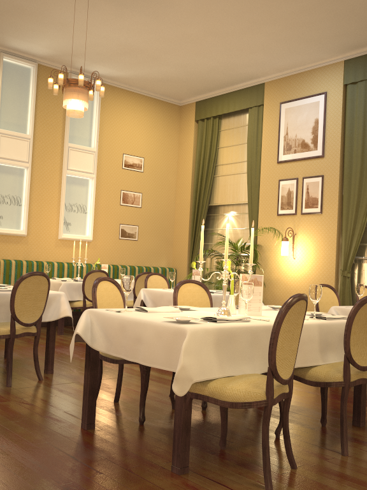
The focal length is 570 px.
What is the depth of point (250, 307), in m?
4.365
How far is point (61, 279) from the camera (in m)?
8.816
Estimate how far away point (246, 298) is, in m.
3.388
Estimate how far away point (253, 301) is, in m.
3.782
